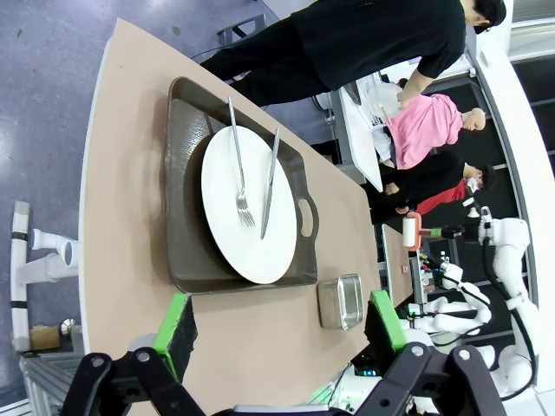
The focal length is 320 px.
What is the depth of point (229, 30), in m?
1.92
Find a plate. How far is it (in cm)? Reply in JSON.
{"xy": [261, 260], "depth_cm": 49.1}
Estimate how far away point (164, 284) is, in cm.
34.0
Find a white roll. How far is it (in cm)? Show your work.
Location: (409, 223)
Edges: (409, 217), (409, 246)
Span in the image = 246 - 217 = 29 px
Physical span ≈ 10.1 cm
Depth = focal length × physical span / span in the image = 320 × 10.1 / 29 = 111.4 cm
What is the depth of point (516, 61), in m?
2.75
